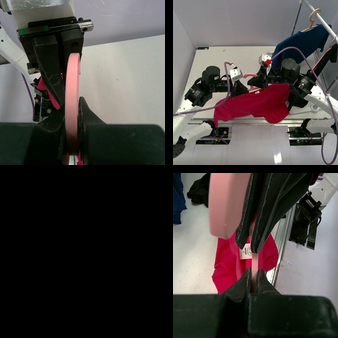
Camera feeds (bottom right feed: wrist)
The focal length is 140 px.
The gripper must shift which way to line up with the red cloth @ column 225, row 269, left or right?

left

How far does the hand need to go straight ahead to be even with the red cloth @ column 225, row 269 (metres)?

0.165

